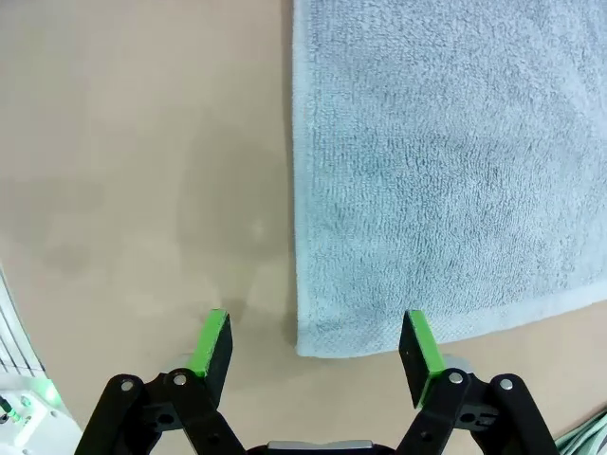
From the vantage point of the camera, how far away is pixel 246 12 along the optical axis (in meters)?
0.110

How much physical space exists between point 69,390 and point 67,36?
0.657ft

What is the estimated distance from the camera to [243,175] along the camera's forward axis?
13.3 centimetres

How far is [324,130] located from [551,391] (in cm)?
27.5

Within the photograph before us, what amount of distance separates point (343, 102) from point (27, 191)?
0.151m

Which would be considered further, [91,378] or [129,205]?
[91,378]

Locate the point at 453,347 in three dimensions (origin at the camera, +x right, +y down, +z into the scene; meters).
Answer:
(0.085, 0.063, 0.175)

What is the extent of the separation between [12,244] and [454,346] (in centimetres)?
24.8

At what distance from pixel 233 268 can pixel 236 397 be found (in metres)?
0.081

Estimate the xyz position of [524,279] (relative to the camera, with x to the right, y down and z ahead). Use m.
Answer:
(0.124, 0.024, 0.165)

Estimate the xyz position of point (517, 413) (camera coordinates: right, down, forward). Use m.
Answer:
(0.060, 0.050, 0.074)

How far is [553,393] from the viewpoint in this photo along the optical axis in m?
0.215

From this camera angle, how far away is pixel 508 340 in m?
0.181

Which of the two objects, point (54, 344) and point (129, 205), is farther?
point (54, 344)

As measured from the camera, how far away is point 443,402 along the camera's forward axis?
0.273 ft

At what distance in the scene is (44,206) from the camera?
0.418 ft

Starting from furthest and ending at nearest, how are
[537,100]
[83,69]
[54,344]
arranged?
1. [54,344]
2. [537,100]
3. [83,69]

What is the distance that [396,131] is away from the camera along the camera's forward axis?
0.134 meters

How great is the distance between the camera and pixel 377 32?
4.58 inches

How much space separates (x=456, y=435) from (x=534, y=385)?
7.2 centimetres

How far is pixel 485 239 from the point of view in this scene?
153 millimetres

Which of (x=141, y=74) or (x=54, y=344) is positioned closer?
(x=141, y=74)

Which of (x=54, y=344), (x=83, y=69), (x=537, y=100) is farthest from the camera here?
(x=54, y=344)
